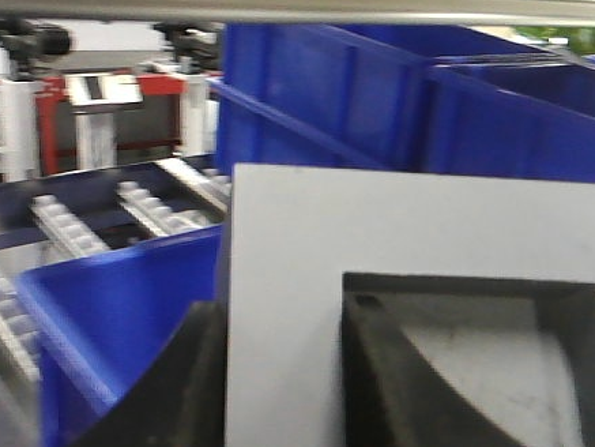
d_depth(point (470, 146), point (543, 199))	66 cm
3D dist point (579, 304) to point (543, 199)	2 cm
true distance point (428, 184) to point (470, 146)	70 cm
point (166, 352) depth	10 cm
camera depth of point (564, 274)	12 cm
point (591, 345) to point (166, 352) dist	7 cm
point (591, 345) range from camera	12 cm
